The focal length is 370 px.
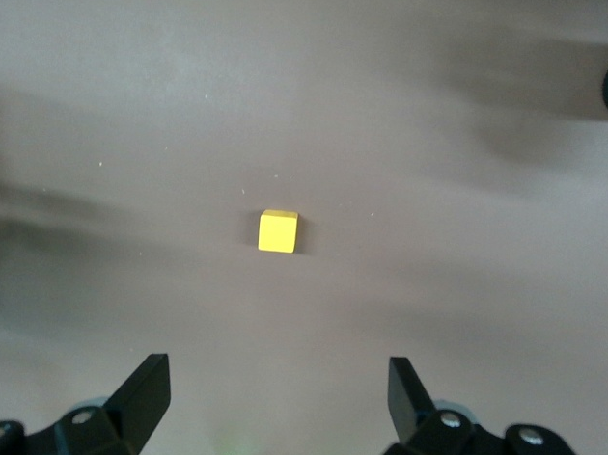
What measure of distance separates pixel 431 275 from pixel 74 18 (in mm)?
631

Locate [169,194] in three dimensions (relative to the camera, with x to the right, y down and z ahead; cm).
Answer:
(-20.3, -5.0, 56.5)

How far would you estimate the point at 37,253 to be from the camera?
23.58 inches

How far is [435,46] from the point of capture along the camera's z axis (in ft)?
1.63

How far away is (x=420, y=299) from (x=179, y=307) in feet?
1.25

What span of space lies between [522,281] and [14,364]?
0.85 metres

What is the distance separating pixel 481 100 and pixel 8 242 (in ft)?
2.46

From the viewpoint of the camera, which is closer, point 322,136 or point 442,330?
point 322,136

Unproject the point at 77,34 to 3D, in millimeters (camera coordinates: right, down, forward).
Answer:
(-318, -272, 525)

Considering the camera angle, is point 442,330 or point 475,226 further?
point 442,330

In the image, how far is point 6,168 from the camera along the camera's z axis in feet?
1.88

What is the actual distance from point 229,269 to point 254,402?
0.785 ft

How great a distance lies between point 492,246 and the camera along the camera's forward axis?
54.7 cm

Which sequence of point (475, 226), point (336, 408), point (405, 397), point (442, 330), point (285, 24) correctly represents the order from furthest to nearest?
point (336, 408), point (442, 330), point (475, 226), point (285, 24), point (405, 397)

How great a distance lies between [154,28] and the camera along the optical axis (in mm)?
516

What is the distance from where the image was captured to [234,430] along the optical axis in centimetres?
64.6

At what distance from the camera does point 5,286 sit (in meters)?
0.62

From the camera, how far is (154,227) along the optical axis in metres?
0.58

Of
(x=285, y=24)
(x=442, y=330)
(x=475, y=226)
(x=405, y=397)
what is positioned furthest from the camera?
(x=442, y=330)

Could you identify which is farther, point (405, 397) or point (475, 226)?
point (475, 226)

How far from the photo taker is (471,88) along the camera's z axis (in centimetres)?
50.4

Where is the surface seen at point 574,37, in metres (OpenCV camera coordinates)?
(0.354, -0.249, 0.482)

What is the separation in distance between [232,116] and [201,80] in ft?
0.21
